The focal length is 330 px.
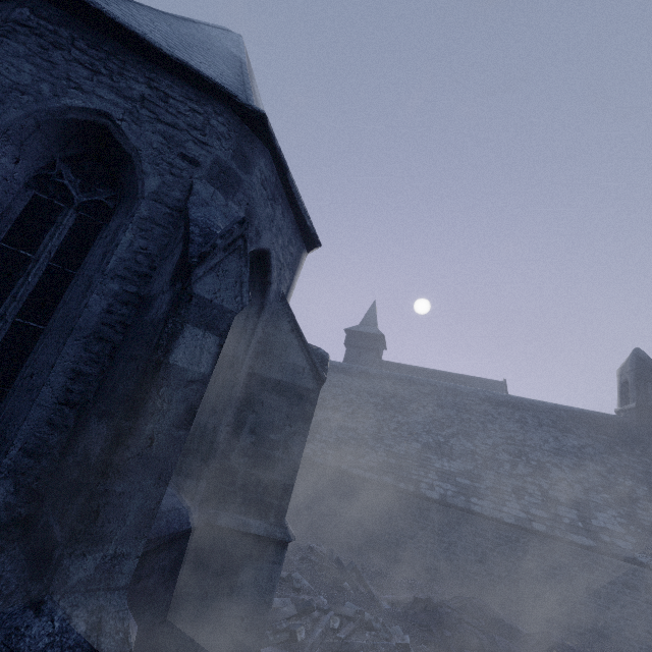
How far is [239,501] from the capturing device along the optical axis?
515 centimetres

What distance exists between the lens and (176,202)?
11.9ft

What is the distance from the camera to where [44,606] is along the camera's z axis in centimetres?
195

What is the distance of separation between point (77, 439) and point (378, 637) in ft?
24.5

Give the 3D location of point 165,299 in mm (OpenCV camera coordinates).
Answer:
(-1394, -235, 2832)

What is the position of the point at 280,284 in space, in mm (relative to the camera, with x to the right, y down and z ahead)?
(-838, -763, 6027)

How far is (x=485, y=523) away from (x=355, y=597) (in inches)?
251

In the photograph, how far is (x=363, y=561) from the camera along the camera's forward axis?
11.9 m

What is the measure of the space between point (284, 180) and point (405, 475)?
42.0ft

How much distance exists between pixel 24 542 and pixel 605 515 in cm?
1694

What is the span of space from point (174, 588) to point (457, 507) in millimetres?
11177

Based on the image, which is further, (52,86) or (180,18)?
(180,18)

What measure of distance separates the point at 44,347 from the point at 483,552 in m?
14.6

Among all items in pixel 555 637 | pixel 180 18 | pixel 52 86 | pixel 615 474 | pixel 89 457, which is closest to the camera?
pixel 89 457

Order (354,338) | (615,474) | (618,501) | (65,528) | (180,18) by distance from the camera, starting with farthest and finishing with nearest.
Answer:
(354,338) > (615,474) > (618,501) > (180,18) > (65,528)

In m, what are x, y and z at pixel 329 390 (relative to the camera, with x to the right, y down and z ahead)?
(0.22, 3.91, 19.70)

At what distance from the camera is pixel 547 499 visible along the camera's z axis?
1280 cm

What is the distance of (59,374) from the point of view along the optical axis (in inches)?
114

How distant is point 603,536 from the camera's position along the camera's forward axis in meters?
11.5

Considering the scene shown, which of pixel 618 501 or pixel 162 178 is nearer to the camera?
pixel 162 178

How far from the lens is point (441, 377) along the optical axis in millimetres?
32469

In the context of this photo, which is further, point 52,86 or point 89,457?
point 52,86

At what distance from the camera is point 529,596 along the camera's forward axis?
1114 centimetres
